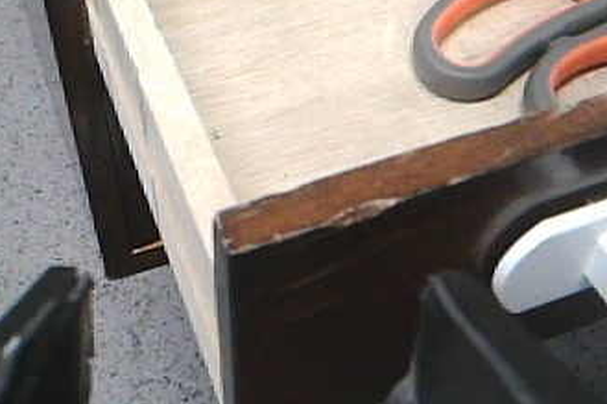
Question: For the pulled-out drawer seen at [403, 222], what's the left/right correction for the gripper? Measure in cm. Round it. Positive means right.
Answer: 3

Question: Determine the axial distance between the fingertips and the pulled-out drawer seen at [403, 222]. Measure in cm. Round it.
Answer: 4

